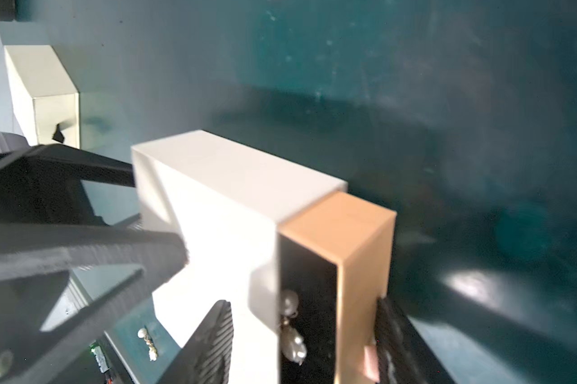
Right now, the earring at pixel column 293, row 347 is 0.7 centimeters from the gripper tips.
